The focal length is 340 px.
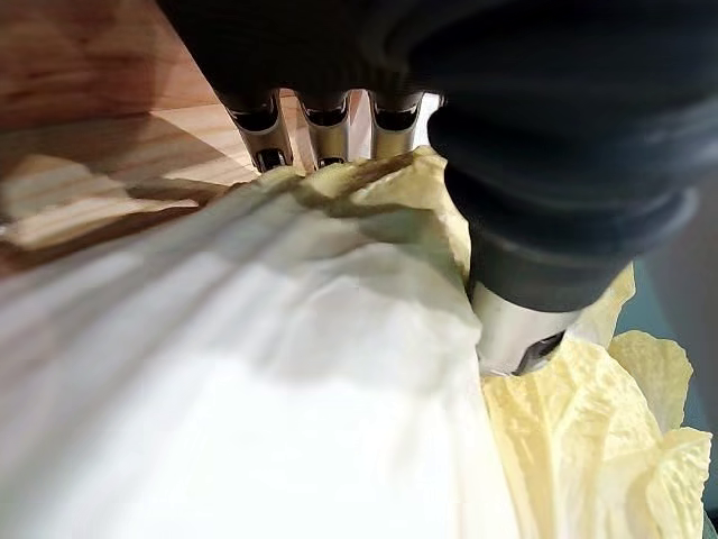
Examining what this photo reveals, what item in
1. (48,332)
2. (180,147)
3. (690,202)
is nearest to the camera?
(690,202)

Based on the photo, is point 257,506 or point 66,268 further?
point 66,268

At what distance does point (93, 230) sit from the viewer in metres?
0.118

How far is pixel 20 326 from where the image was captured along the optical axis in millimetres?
90

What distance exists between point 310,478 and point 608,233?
82 millimetres

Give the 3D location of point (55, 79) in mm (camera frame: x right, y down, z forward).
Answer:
(-104, -66, 110)

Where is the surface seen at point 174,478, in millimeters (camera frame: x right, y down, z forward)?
(-42, 43, 72)

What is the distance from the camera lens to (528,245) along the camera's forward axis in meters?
0.070

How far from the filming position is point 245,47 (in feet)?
0.230

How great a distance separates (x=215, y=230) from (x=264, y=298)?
3.1 centimetres

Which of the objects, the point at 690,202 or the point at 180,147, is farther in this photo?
the point at 180,147

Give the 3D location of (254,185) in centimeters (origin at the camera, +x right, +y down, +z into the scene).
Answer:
(-4.4, -3.5, 12.9)

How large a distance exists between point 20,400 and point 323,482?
7.4 centimetres

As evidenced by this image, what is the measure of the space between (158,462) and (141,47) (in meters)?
0.129

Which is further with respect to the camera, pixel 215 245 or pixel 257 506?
pixel 215 245

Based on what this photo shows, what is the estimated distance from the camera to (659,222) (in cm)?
6.1

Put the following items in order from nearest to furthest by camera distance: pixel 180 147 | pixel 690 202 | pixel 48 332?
1. pixel 690 202
2. pixel 48 332
3. pixel 180 147

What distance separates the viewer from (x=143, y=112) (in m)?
0.146

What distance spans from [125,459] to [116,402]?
1.5 centimetres

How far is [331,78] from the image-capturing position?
8.1 cm

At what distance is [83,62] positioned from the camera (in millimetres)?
109

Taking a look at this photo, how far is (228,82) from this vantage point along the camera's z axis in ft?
0.290
